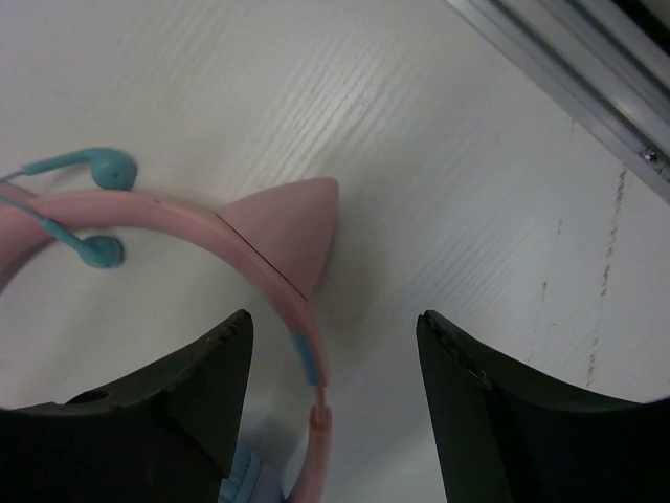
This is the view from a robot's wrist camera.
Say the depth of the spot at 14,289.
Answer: 7.1 inches
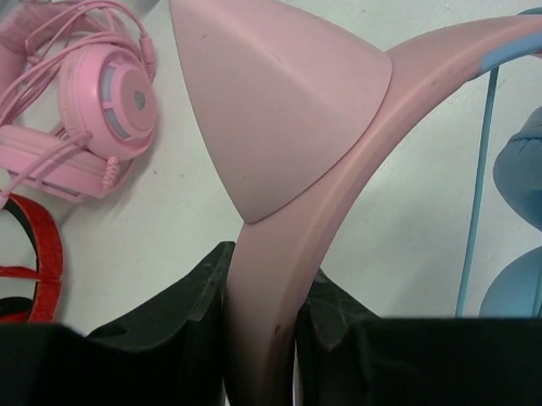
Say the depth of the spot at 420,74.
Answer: 3.4 inches
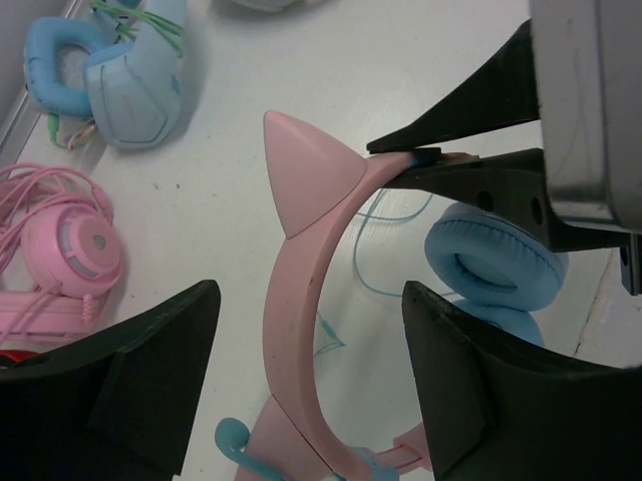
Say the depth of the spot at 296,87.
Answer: 18.6 inches
